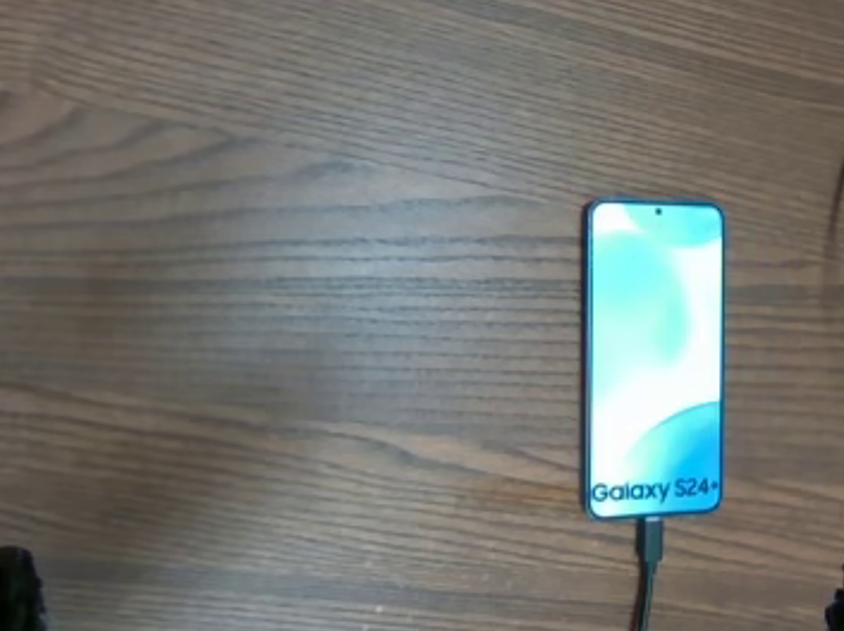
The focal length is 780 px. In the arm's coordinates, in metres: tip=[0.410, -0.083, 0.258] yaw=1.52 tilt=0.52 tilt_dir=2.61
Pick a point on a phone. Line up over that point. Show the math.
Phone: at (653, 242)
Where the gripper would land: (266, 393)
Error right in the picture ≈ 0.189 m
Error up in the picture ≈ 0.073 m
Picture right, in the arm's axes = (cos(yaw), sin(yaw)) = (cos(1.52), sin(1.52)) = (0.051, 0.999)
Picture up, in the arm's axes = (-sin(yaw), cos(yaw)) = (-0.999, 0.051)
Move = error right * picture right + error up * picture up = 0.189 * (0.051, 0.999) + 0.073 * (-0.999, 0.051) = (-0.063, 0.193) m
New position = tip + move = (0.410, -0.083) + (-0.063, 0.193) = (0.347, 0.110) m
Length of the move = sqrt((-0.063)^2 + 0.193^2) = 0.203 m
Lined up before the move (within 0.02 m)? 0.203 >= 0.02, so no
